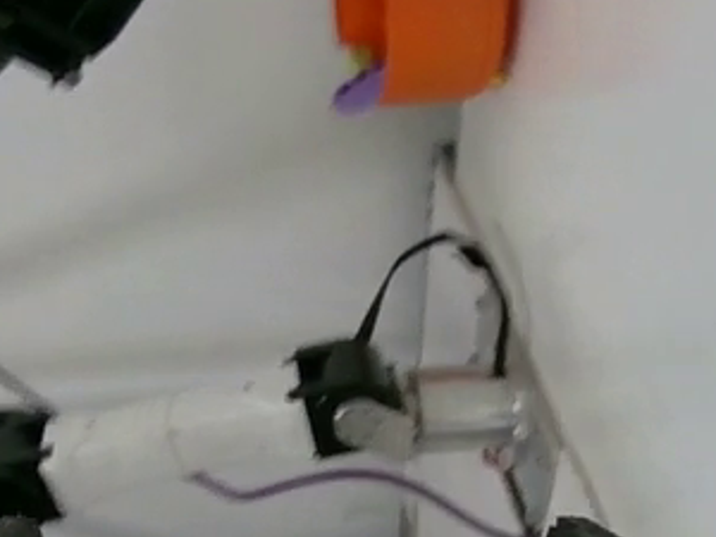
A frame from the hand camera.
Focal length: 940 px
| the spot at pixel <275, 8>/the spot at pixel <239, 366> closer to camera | The spot at pixel <275, 8> |
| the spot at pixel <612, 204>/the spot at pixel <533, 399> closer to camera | The spot at pixel <612, 204> |
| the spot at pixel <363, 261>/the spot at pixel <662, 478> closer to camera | The spot at pixel <662, 478> |
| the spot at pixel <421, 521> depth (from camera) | 115 centimeters |
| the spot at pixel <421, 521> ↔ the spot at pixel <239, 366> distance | 30 centimeters |
